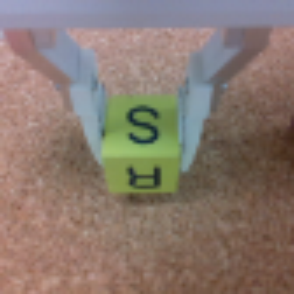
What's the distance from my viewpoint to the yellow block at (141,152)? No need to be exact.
168 mm
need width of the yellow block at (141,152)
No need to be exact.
34 mm
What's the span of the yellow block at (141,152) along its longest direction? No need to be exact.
48 mm
